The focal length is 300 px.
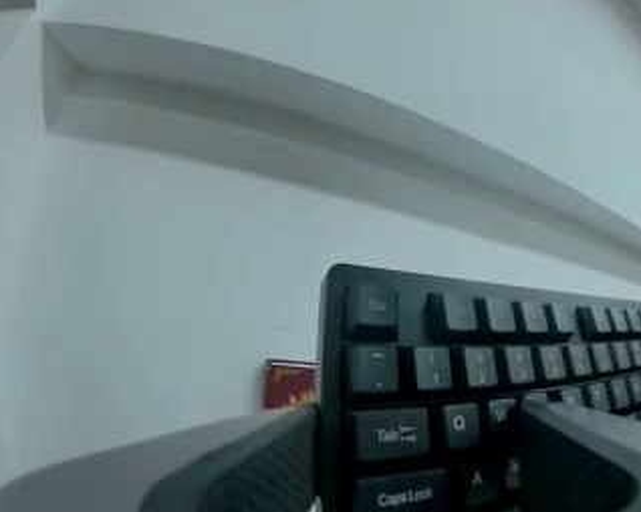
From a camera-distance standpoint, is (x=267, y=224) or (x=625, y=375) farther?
(x=267, y=224)

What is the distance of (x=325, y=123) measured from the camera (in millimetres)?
613

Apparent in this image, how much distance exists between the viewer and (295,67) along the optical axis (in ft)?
1.516

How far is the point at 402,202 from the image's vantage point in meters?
0.646

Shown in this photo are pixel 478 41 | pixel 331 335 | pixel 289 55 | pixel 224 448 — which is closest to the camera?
pixel 224 448

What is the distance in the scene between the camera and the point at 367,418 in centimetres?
9.6

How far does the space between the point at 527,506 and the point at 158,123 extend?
0.722 meters

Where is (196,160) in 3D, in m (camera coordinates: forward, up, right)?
(0.582, 0.178, -0.241)

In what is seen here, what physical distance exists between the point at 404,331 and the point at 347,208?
1.752 ft

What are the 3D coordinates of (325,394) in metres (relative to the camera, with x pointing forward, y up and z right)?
(0.105, -0.049, 0.000)

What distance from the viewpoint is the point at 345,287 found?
0.114 metres

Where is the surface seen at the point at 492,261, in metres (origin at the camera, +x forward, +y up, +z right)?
(0.678, -0.014, 0.428)

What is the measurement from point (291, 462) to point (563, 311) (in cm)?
12.3

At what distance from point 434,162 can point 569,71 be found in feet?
1.853

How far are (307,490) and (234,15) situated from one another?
2.030 ft

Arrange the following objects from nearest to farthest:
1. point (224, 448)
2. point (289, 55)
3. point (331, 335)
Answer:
point (224, 448)
point (331, 335)
point (289, 55)

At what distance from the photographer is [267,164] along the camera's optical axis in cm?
60.4

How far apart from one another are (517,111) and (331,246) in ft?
1.700

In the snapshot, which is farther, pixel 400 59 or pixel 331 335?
pixel 400 59

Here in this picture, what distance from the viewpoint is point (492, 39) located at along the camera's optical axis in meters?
0.558

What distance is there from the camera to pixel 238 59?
0.465 meters

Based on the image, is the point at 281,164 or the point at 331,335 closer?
the point at 331,335

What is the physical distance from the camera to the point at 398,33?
0.504 metres
